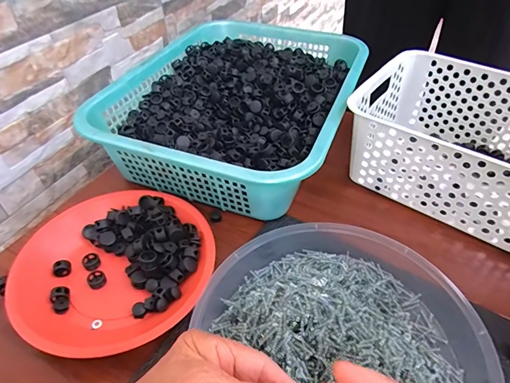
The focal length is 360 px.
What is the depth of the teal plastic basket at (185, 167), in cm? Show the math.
Opposite edges: (87, 99), (317, 169)
Real span ~ 35.0 cm
Apparent span = sqrt((317 - 87)**2 + (169 - 99)**2) = 240 px
Distance from the camera = focal length * real span / apparent span = 360 * 35.0 / 240 = 52.5 cm
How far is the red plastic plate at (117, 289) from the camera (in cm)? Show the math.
Opposite edges: (7, 274), (211, 274)
Real span ~ 21.3 cm
Apparent span = 211 - 7 = 204 px
Distance from the camera = focal length * real span / apparent span = 360 * 21.3 / 204 = 37.6 cm
